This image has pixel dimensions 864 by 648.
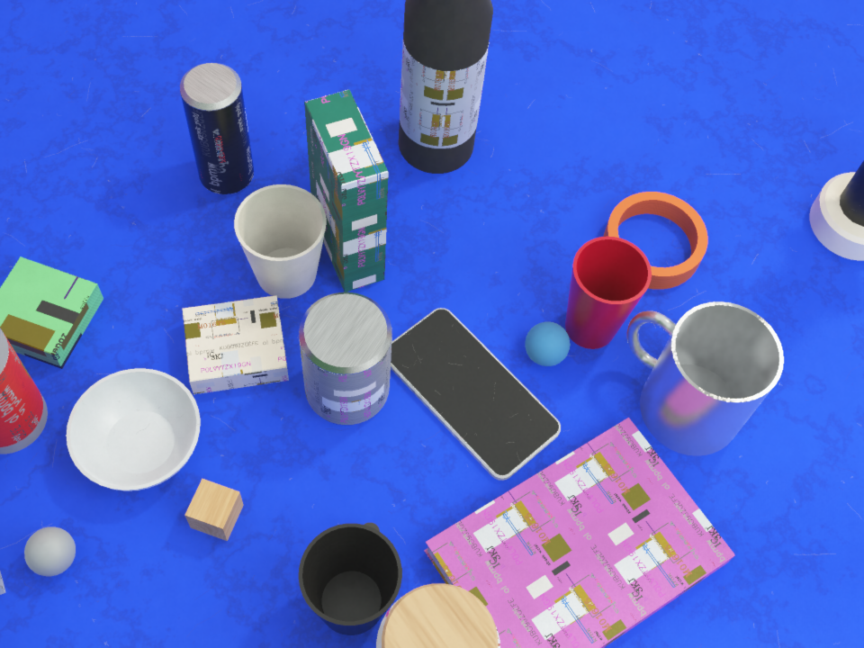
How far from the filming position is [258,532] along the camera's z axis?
0.90 m

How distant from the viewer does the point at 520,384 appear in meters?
0.97

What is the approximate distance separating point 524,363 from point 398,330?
0.387 ft

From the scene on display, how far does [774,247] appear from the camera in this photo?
1063 millimetres

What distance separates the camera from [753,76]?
45.86 inches

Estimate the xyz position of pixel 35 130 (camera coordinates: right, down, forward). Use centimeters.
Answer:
(-39.1, -19.1, 108.0)

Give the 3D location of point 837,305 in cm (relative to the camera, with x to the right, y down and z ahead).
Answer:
(38.3, -1.7, 103.6)

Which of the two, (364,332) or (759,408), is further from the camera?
(759,408)

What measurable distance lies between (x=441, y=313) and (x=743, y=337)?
10.46 inches

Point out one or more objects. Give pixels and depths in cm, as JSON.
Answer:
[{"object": "can", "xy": [218, 127], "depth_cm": 96.2}, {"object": "ball", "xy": [547, 344], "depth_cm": 95.6}]

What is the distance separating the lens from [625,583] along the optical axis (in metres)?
0.87

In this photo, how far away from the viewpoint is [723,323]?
92.1 centimetres

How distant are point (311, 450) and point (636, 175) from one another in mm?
430

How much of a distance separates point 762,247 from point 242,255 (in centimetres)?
49.9

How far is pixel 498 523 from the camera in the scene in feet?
2.92

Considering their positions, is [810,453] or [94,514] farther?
[810,453]

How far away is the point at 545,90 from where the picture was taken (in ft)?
3.74

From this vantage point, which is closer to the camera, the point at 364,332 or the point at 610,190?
the point at 364,332
